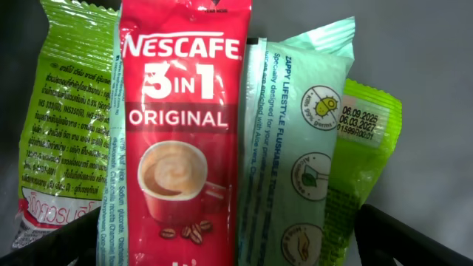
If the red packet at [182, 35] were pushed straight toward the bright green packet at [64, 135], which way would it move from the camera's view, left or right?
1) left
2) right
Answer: 1
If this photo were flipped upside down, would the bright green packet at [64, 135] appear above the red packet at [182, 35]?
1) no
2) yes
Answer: 2
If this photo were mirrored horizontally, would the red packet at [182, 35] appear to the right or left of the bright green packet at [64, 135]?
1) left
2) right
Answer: 1
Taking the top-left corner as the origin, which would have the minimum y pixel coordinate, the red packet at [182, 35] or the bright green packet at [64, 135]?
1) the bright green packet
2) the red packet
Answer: 2
